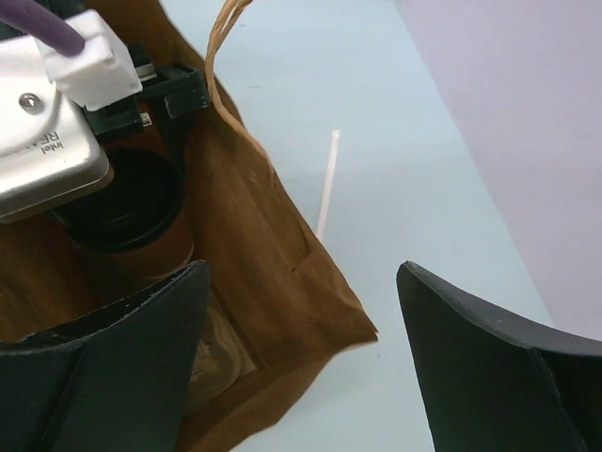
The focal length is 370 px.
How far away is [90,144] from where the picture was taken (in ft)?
0.379

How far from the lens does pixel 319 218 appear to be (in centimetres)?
55.8

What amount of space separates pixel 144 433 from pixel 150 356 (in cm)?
1.9

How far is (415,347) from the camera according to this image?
131 millimetres

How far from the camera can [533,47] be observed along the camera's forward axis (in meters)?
0.567

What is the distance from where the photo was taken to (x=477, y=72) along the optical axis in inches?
26.38

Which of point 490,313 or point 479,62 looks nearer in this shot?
point 490,313

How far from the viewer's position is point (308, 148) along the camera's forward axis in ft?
1.984

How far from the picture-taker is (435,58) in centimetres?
75.6

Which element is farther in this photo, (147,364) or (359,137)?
(359,137)

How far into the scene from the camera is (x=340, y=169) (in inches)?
23.88

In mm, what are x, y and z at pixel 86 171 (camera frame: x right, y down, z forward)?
(-67, -16, 117)

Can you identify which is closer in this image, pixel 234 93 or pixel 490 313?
pixel 490 313

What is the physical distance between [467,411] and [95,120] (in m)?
0.132

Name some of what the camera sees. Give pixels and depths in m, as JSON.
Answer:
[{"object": "cup", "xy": [155, 249], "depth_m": 0.296}, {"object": "thin white stick", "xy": [326, 184], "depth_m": 0.588}]

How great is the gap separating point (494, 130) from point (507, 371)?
0.689 m

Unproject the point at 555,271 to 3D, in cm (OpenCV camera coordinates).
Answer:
(41.1, 8.1, 59.8)

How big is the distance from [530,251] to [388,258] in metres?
0.271
